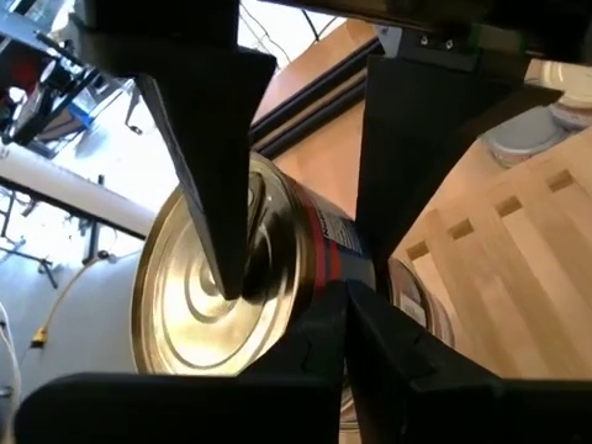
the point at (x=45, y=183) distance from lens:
162.8 centimeters
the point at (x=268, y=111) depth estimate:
63.3 centimeters
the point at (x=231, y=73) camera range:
7.9 centimeters
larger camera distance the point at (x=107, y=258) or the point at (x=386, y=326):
the point at (x=107, y=258)
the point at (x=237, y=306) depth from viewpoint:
11.6 centimeters
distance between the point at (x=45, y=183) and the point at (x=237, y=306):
181.7 centimeters
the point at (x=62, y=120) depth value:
325.0 centimeters
